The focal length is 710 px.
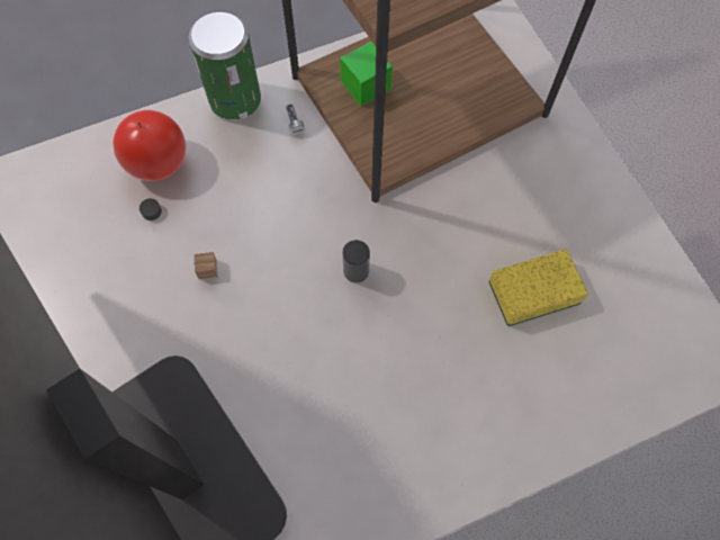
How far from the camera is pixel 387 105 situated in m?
0.88

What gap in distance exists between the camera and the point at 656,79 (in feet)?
5.76

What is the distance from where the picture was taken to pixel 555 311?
781 mm

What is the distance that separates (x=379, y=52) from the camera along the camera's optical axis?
59.9 centimetres

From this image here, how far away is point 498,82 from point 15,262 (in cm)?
59.0

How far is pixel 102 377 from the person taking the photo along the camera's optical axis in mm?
757

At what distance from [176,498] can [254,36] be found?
3.138 ft

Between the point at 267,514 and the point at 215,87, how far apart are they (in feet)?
1.56

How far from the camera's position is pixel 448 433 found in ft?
2.41

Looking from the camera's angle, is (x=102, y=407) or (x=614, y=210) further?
(x=614, y=210)

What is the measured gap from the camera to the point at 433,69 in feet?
2.94

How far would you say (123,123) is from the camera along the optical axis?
0.80 m

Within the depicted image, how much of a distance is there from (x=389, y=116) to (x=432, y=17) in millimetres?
267

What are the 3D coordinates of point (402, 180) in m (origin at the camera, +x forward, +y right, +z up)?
(0.838, 0.050, 0.105)

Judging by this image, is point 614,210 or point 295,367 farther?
point 614,210

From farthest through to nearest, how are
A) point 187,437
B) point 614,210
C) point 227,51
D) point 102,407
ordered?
point 614,210, point 227,51, point 187,437, point 102,407

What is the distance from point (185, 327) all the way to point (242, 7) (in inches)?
29.56

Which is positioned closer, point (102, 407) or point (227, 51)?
point (102, 407)

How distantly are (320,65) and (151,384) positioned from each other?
44.1cm

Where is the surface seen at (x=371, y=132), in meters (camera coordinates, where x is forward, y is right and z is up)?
(0.860, 0.014, 0.167)

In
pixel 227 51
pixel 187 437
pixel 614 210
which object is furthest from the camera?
pixel 614 210

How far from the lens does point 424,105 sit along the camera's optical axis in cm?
87.6

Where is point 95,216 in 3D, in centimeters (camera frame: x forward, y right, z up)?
(83.3, -31.0, 6.3)
